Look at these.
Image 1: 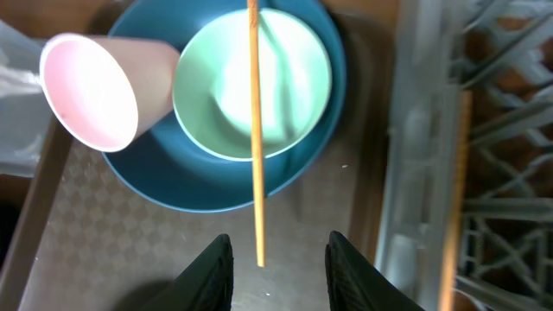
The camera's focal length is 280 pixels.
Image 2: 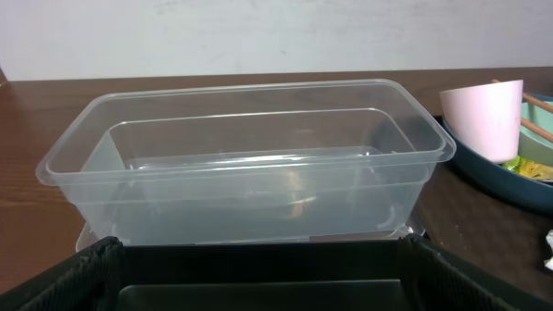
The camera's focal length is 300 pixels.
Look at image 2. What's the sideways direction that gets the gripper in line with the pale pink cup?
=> right
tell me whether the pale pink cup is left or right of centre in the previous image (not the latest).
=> left
